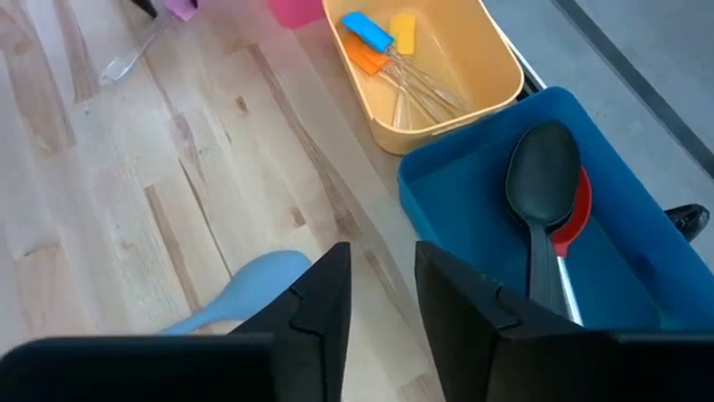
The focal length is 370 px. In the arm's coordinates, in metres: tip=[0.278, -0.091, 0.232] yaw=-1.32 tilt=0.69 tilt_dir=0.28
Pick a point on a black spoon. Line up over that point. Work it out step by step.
Black spoon: pixel (543, 168)
Where the gripper would land: (372, 305)
Error right in the image ≈ 0.161 m
Error up in the image ≈ 0.122 m
Image right, in the arm's axes = (cos(yaw), sin(yaw)) = (cos(-1.32), sin(-1.32)) = (0.248, -0.969)
Image up, in the arm's axes = (-sin(yaw), cos(yaw)) = (0.969, 0.248)
Move = error right × image right + error up × image up = 0.161 × (0.248, -0.969) + 0.122 × (0.969, 0.248) = (0.158, -0.126) m
Target = tip + move = (0.278, -0.091) + (0.158, -0.126) = (0.436, -0.217) m
Length of the move = √(0.158² + (-0.126)²) = 0.202 m
Lined up already (within 0.02 m)? 0.202 ≥ 0.02, so no
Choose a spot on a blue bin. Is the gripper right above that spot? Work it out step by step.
Blue bin: pixel (640, 275)
Where the gripper would land: (372, 305)
Error right in the image ≈ 0.259 m
Error up in the image ≈ 0.028 m
Image right, in the arm's axes = (cos(yaw), sin(yaw)) = (cos(-1.32), sin(-1.32)) = (0.248, -0.969)
Image up, in the arm's axes = (-sin(yaw), cos(yaw)) = (0.969, 0.248)
Move = error right × image right + error up × image up = 0.259 × (0.248, -0.969) + 0.028 × (0.969, 0.248) = (0.091, -0.244) m
Target = tip + move = (0.278, -0.091) + (0.091, -0.244) = (0.369, -0.335) m
Length of the move = √(0.091² + (-0.244)²) = 0.260 m
Lined up (within 0.02 m)? 0.260 ≥ 0.02, so no
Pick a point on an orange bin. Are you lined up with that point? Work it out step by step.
Orange bin: pixel (462, 54)
Where the gripper would land: (372, 305)
Error right in the image ≈ 0.101 m
Error up in the image ≈ 0.262 m
Image right, in the arm's axes = (cos(yaw), sin(yaw)) = (cos(-1.32), sin(-1.32)) = (0.248, -0.969)
Image up, in the arm's axes = (-sin(yaw), cos(yaw)) = (0.969, 0.248)
Move = error right × image right + error up × image up = 0.101 × (0.248, -0.969) + 0.262 × (0.969, 0.248) = (0.279, -0.033) m
Target = tip + move = (0.278, -0.091) + (0.279, -0.033) = (0.557, -0.124) m
Length of the move = √(0.279² + (-0.033)²) = 0.281 m
Lined up (within 0.02 m)? 0.281 ≥ 0.02, so no
